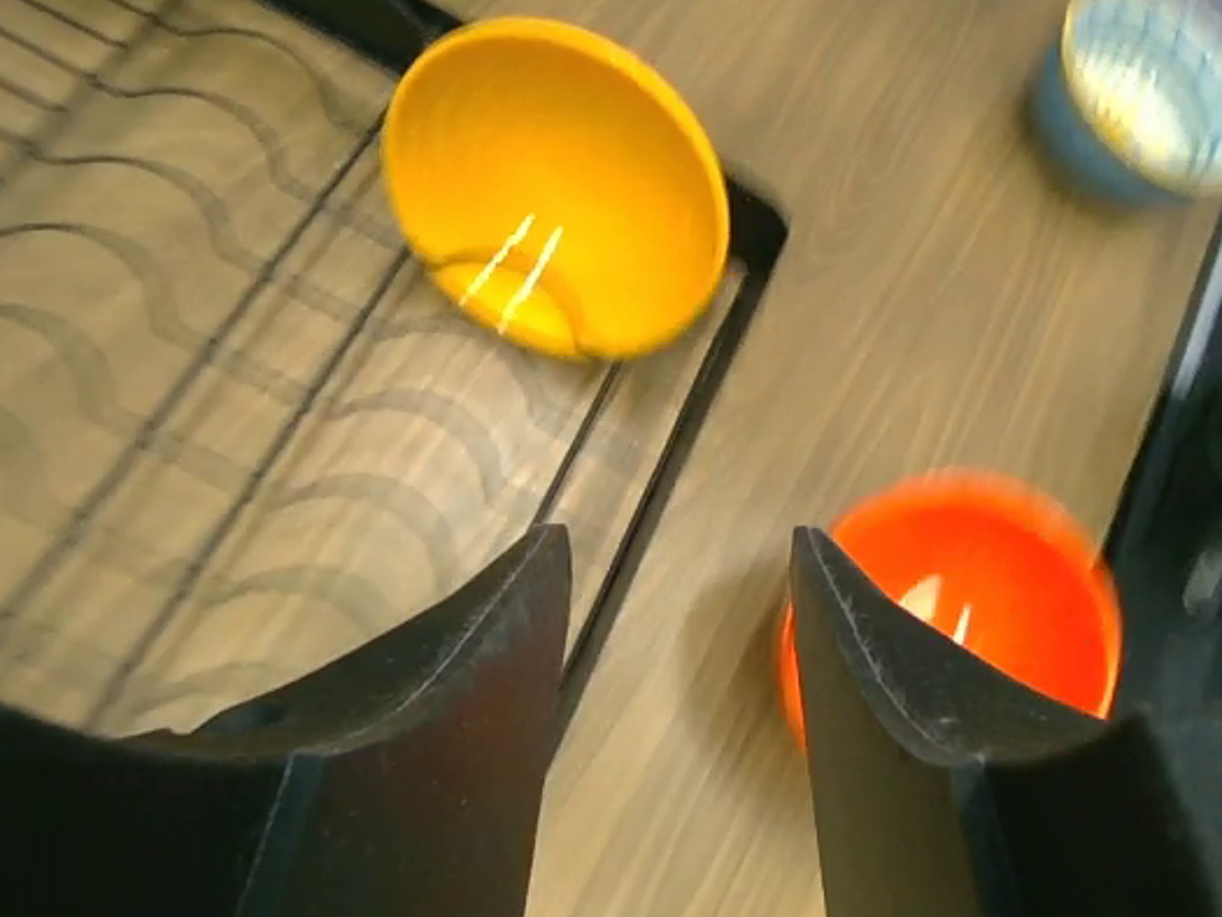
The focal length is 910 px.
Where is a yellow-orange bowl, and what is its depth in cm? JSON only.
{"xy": [555, 178], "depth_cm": 32.5}
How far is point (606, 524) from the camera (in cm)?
35.1
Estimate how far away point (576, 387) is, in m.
0.365
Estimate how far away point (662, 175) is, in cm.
30.7
